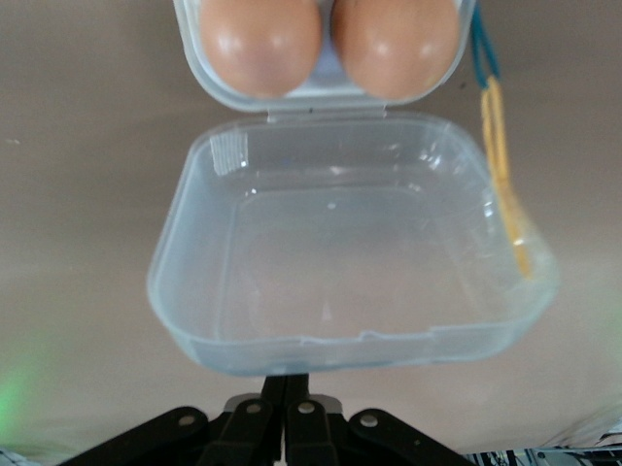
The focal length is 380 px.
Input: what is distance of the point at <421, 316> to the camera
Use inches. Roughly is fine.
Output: ~10 in
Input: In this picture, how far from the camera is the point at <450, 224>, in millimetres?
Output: ~224 mm
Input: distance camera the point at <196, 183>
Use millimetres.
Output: ~198 mm
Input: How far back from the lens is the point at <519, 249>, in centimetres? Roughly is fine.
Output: ~23 cm
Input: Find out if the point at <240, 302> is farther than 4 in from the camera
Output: Yes
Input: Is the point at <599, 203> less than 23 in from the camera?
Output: Yes
